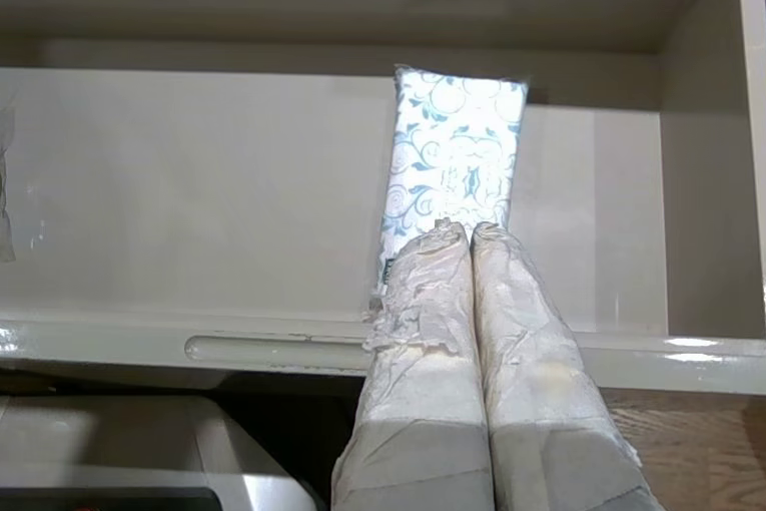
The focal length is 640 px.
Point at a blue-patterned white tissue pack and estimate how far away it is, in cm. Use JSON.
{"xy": [458, 138], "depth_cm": 51.0}
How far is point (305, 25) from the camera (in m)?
0.544
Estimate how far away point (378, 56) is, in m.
0.569
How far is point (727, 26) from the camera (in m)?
0.418
